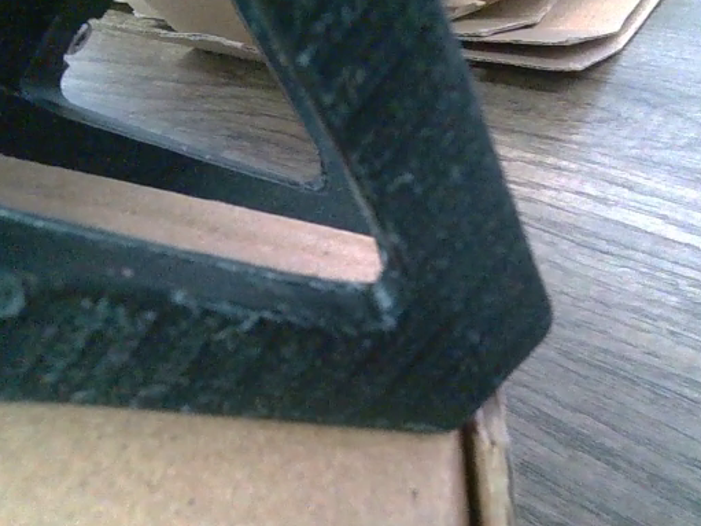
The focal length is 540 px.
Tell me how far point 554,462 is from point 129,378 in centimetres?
11.9

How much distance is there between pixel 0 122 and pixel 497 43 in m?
0.217

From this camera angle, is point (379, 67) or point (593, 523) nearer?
point (379, 67)

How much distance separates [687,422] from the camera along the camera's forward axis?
0.128 m

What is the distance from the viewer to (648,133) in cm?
20.4

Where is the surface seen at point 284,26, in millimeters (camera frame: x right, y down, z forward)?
(-4, -13, 31)

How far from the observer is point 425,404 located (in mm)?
48

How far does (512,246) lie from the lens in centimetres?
4.2

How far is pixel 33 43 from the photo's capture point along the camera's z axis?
80 mm

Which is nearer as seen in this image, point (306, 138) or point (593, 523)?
point (593, 523)

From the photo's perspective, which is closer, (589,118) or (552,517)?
(552,517)

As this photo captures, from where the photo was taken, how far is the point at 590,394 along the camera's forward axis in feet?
0.452

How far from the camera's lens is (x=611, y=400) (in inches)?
5.34

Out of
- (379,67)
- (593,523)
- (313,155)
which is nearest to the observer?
(379,67)

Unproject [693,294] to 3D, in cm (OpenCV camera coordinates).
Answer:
(10.0, 0.9, 15.2)

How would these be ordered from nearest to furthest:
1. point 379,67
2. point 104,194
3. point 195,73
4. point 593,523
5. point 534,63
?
point 379,67 < point 104,194 < point 593,523 < point 534,63 < point 195,73

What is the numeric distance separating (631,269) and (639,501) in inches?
2.83

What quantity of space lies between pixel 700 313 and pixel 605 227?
4.1 cm

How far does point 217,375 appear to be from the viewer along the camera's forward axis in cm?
3.9

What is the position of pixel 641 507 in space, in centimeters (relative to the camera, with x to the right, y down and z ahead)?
(6.6, 5.6, 11.7)

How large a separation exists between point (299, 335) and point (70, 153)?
0.210 feet

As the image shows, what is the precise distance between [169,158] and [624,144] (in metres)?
0.180

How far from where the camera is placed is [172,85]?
310mm
